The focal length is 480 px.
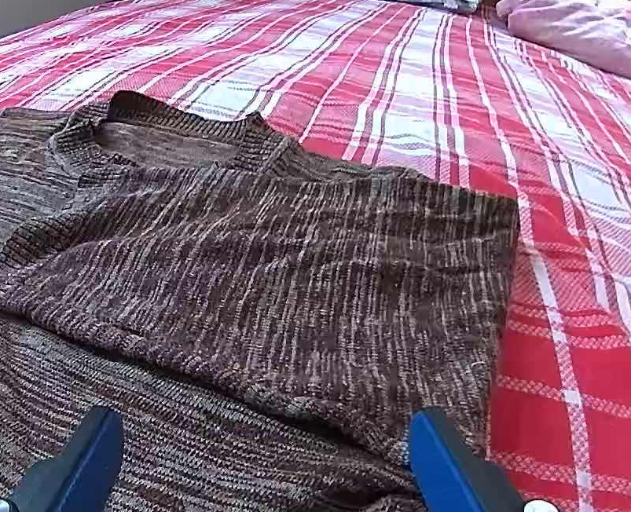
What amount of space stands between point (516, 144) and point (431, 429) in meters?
0.337

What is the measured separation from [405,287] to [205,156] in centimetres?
17.0

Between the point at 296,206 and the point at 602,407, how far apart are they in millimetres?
170

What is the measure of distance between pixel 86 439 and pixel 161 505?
0.119 feet

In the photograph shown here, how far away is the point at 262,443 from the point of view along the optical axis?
0.128 metres

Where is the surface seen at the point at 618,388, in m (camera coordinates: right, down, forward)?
(0.125, 0.051, 0.163)

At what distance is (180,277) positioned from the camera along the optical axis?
192mm

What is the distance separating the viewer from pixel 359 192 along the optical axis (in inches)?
10.09

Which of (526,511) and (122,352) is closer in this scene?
(526,511)

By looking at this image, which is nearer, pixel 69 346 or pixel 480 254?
pixel 69 346

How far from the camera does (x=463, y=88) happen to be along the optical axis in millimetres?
509

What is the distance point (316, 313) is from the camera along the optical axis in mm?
179

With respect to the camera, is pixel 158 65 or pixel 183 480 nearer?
pixel 183 480

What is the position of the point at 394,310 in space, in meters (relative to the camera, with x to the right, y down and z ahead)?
(0.031, 0.021, 0.183)

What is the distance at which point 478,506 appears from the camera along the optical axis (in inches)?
2.78

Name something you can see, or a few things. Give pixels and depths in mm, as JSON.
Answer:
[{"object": "brown sweater", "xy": [67, 349], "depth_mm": 156}]

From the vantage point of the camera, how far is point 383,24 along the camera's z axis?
823mm

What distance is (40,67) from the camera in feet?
1.659
